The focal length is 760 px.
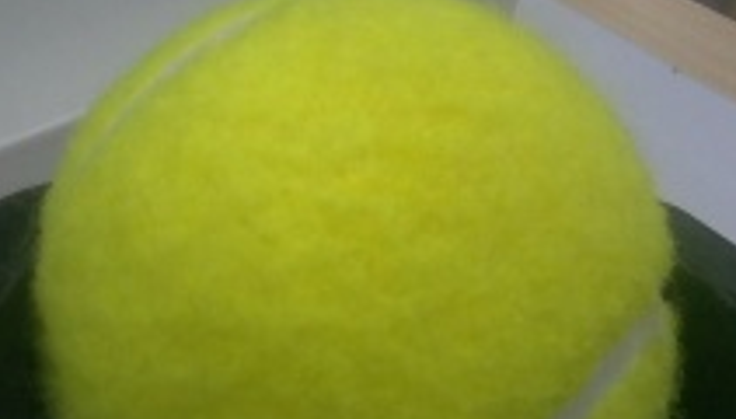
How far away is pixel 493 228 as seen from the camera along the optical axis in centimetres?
6.6

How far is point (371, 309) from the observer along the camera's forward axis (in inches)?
2.45

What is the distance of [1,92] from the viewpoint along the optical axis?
25.5 cm

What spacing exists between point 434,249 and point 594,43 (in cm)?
36.3

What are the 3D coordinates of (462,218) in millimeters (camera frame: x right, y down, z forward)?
(8, 1, 65)

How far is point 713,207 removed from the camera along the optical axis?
0.320 metres

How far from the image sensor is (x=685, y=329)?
0.084 metres

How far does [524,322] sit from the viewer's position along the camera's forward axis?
68 mm

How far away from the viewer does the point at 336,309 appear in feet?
0.202

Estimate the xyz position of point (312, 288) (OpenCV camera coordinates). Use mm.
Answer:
(-5, 6, 61)

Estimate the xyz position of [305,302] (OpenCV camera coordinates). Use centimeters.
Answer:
(-0.5, 0.7, 6.1)

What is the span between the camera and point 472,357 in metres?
0.065

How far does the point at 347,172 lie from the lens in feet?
0.203
